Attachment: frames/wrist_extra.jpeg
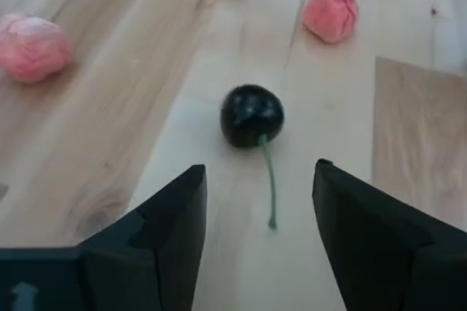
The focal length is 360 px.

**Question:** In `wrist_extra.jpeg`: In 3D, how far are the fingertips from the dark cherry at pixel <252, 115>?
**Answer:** Measured at the fingertips, my distance to the dark cherry at pixel <252, 115> is 32 millimetres.

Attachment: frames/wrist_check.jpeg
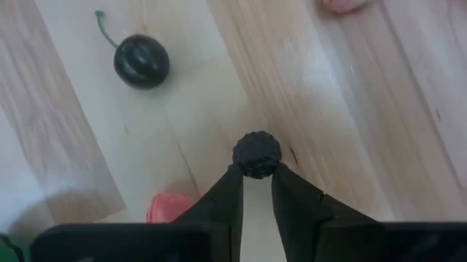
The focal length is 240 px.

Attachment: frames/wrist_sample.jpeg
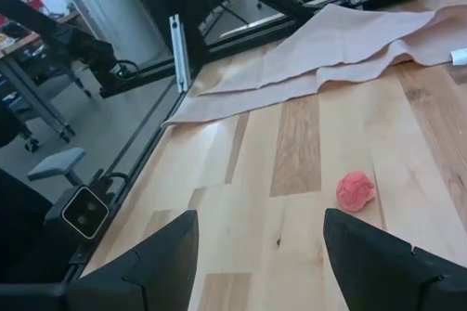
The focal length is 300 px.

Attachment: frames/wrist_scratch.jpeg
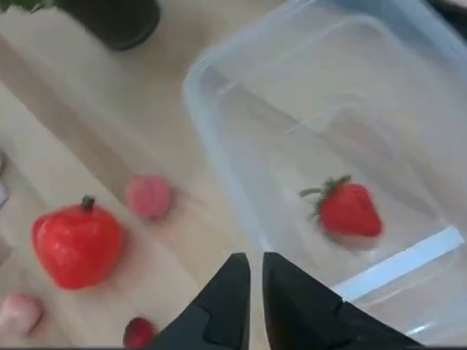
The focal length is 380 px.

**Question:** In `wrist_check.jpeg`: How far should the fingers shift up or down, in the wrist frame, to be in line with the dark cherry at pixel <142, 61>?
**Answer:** Viewed through the wrist-mounted camera, the dark cherry at pixel <142, 61> is displaced vertically from the gripper's boresight by 48 millimetres up.

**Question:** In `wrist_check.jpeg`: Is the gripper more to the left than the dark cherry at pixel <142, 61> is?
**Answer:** no

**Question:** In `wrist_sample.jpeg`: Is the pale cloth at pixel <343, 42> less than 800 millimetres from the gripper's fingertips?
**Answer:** yes

